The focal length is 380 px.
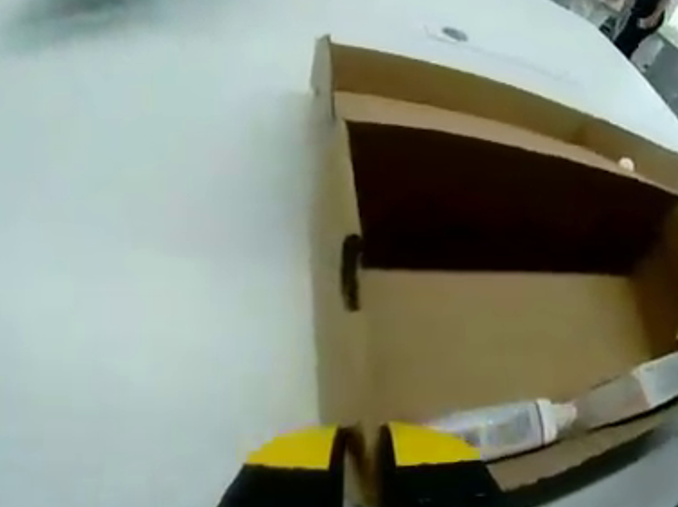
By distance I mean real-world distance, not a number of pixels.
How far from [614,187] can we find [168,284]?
289 mm

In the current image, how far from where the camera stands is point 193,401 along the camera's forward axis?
0.170m

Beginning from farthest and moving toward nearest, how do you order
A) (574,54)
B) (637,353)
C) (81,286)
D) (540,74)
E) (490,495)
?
(574,54), (540,74), (637,353), (81,286), (490,495)

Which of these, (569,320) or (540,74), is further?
(540,74)

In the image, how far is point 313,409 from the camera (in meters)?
0.180

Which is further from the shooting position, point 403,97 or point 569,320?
point 403,97

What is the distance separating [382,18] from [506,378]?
45.0 cm

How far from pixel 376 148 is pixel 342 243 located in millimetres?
63

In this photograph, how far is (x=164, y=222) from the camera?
21.9cm

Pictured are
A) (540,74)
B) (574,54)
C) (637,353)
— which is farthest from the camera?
(574,54)

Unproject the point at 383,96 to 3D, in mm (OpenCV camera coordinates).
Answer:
(37, -135, 304)

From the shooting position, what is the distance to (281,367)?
7.39 inches

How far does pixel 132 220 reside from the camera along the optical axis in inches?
8.43

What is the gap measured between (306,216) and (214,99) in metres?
0.140

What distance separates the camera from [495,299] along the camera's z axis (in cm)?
22.8

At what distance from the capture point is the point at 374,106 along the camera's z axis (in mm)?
282

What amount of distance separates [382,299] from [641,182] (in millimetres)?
205

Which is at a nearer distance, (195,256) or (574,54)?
(195,256)

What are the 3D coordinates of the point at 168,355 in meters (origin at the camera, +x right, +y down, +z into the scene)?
(-0.090, 0.052, 0.179)

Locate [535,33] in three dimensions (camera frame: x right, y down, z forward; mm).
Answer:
(368, -427, 567)

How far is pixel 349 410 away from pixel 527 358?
151 millimetres

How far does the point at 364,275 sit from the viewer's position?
217 millimetres

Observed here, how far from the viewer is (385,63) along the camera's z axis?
11.24 inches
